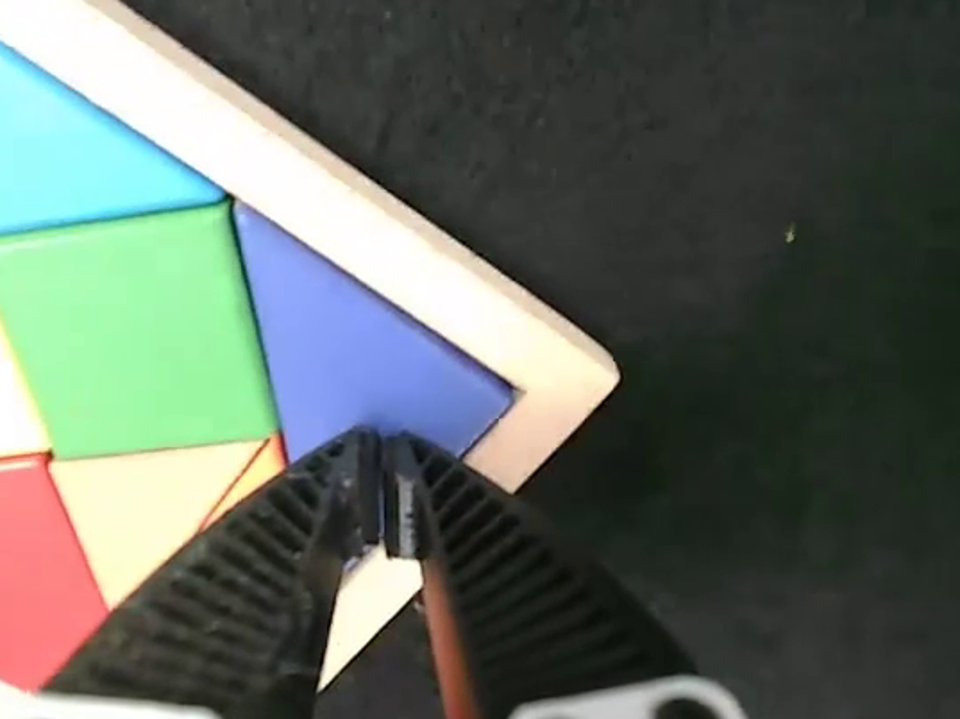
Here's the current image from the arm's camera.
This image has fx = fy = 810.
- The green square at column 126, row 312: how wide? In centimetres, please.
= 3.5
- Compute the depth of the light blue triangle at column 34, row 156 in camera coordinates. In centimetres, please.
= 10.7
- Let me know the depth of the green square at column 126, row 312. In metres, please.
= 0.116
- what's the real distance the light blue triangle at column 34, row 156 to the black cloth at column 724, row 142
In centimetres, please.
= 9.1
